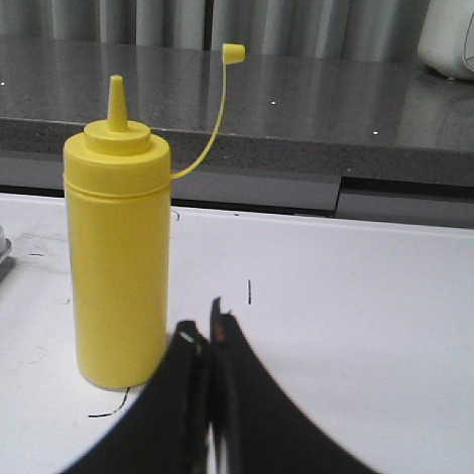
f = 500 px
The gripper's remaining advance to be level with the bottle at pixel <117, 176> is 16 centimeters.
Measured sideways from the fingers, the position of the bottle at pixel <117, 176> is 5 centimeters left.
